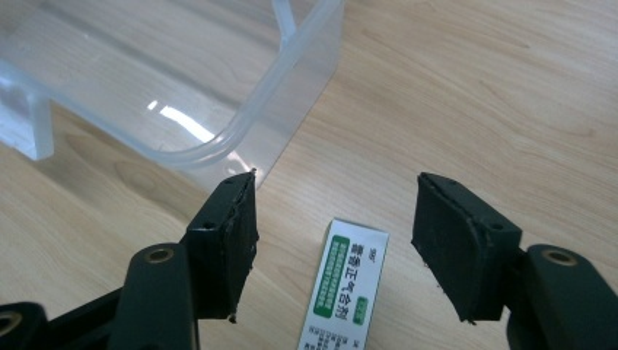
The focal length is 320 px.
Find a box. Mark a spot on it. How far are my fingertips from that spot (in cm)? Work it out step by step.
Where the fingertips would meet: pixel (333, 193), depth ≈ 11.2 cm
Box: pixel (337, 318), depth ≈ 13.5 cm
Ahead = object depth - fingertip depth = 13.5 - 11.2 = 2.3 cm
Right of the fingertips ≈ 0.4 cm
Down from the fingertips ≈ 5.5 cm
Total distance = √(ahead² + right² + down²) = √(2.3² + 0.4² + 5.5²) = 6.0 cm
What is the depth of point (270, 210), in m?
0.248
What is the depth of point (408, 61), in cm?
29.0
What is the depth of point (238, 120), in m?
0.158
